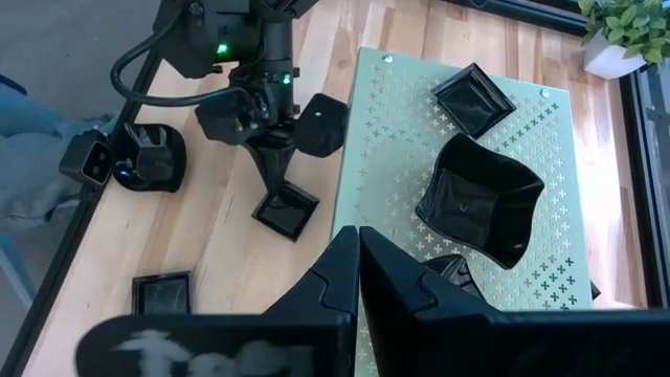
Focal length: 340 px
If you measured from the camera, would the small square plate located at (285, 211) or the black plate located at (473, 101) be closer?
black plate
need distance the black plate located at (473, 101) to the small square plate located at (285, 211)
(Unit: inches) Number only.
9.7
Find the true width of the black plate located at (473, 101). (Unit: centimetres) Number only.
6.1
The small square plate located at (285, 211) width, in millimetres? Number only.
59
